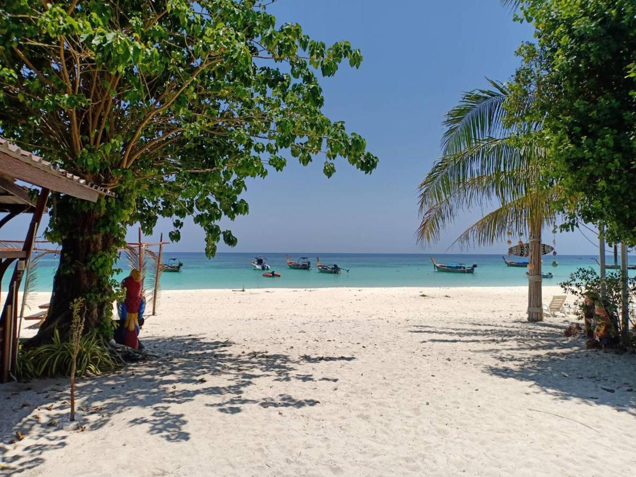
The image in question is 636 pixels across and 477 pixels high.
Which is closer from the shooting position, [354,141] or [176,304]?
[354,141]

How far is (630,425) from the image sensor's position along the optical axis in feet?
13.5

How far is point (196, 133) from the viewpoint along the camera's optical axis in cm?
584

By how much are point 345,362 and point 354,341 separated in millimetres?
1929

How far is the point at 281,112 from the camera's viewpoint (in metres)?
6.45

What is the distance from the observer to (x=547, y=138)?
5992mm

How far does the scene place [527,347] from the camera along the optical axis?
25.6ft

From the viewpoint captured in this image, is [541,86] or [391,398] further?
[541,86]

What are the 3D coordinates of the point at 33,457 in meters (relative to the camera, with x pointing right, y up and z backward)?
(-2.29, -1.76, -3.40)

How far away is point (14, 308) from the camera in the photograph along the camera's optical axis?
5145 millimetres

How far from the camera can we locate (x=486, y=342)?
27.6 ft

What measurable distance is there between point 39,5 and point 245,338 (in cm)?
649

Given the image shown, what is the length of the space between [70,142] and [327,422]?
5.44 m

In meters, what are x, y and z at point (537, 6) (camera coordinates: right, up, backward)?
(3.34, 3.53, -6.44)

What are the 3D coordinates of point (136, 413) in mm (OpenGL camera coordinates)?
(-1865, -1794, -4344)

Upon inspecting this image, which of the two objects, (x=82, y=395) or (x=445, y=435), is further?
(x=82, y=395)

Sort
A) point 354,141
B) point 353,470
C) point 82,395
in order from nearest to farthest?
1. point 353,470
2. point 82,395
3. point 354,141

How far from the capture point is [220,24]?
5004 mm

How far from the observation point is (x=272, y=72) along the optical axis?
6.82 metres

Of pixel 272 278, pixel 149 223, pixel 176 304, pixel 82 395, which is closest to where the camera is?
pixel 82 395

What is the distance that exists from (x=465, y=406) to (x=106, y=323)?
5.14 m

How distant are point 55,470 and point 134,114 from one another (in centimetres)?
503

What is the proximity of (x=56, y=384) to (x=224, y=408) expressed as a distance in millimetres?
2309
